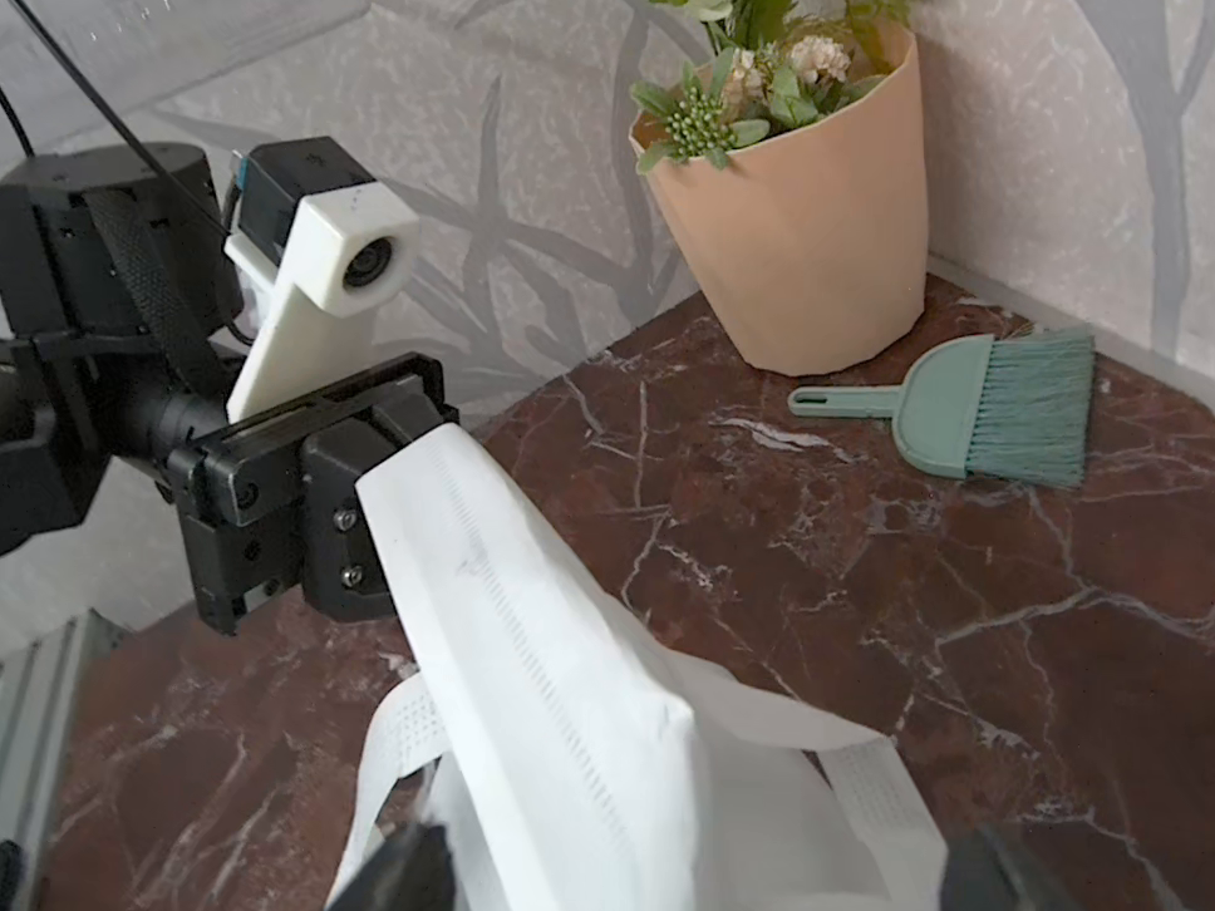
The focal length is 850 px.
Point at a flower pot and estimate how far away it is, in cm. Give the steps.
Position in the image: (802, 225)
Edge pixels: (706, 296), (923, 160)
Size in pixels = sqrt((923 - 706)**2 + (296 - 160)**2) = 256 px
Actual size ~ 16.8 cm
Depth = focal length * actual size / size in pixels = 850 * 16.8 / 256 = 55.8 cm
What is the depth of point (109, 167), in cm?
29.7
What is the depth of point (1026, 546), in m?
0.452
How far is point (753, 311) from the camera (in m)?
0.591
